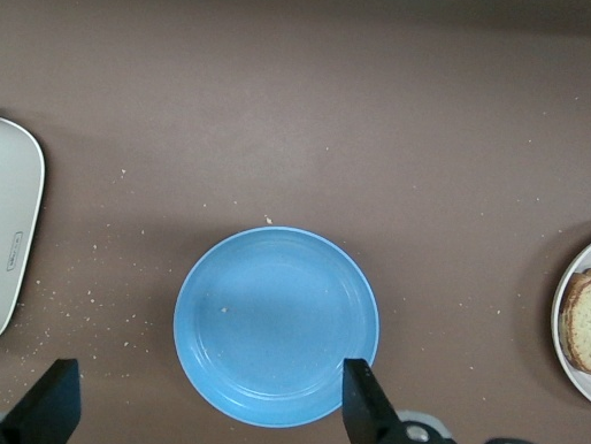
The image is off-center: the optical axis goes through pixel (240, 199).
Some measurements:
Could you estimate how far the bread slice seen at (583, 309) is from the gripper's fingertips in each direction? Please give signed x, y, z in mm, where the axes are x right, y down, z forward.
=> (339, 44, 260)
